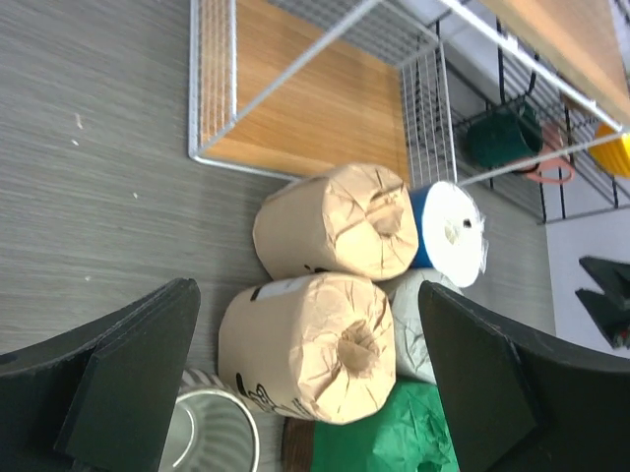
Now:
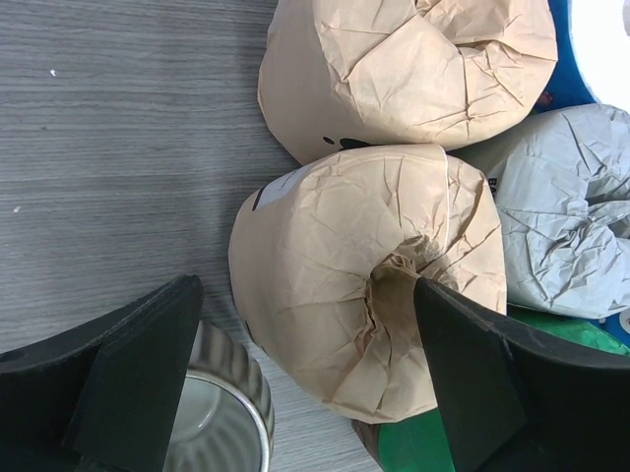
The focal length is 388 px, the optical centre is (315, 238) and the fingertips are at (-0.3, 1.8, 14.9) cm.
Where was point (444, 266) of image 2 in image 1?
[372, 339]
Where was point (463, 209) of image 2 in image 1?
[378, 310]
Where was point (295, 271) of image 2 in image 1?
[304, 328]
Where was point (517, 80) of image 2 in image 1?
[402, 253]
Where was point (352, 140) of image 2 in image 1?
[323, 268]
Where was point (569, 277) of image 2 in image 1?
[424, 356]
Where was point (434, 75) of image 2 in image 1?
[370, 245]
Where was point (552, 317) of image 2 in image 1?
[416, 379]
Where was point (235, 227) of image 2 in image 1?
[228, 312]
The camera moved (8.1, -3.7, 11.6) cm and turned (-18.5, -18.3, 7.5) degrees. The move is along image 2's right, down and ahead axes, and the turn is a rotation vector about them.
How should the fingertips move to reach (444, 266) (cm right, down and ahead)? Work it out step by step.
In image 1: (372, 339)
Lens distortion: small
Corrected for the turn = (372, 339) rotated by (18.5, 18.3, -7.5) degrees = (512, 197)
Parallax in y = 197 - 266 = -69 px
Pixels from centre = 197 - 238 = -41 px
Depth = (focal length · move down - pixels from centre · move ahead) / parallax = (388 · (-3.7) - (-41) · 11.6) / (-69) = (-1435.6 - (-475.6)) / (-69) = -960 / (-69) = 13.9 cm
Right of the camera = (x - centre x) · depth / focal length = (444 - 315) · 13.9 / 388 = 4.6 cm
Down from the camera = (y - centre y) · depth / focal length = (266 - 238) · 13.9 / 388 = 1.0 cm
From the fingertips = (right, down, depth) - fingertips = (4.6, 1.0, 13.9) - (-0.3, 1.8, 14.9) = (4.9, -0.8, -1.0) cm
Between the fingers? maybe
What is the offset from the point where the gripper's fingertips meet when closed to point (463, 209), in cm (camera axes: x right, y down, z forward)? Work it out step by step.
In image 1: (378, 310)
Lens distortion: small
Corrected for the turn = (378, 310) rotated by (18.5, 18.3, -7.5) degrees = (519, 165)
Parallax in x = 519 - 463 = 56 px
Pixels from centre = 519 - 315 = 204 px
Depth = (focal length · move right - pixels from centre · move ahead) / parallax = (388 · 8.1 - 204 · 11.6) / 56 = (3142.8 - 2366.4) / 56 = 776.4 / 56 = 13.9 cm
Right of the camera = (x - centre x) · depth / focal length = (463 - 315) · 13.9 / 388 = 5.3 cm
Down from the camera = (y - centre y) · depth / focal length = (209 - 238) · 13.9 / 388 = -1.0 cm
From the fingertips = (right, down, depth) - fingertips = (5.3, -1.0, 13.9) - (-0.3, 1.8, 14.9) = (5.6, -2.8, -1.0) cm
Between the fingers? no
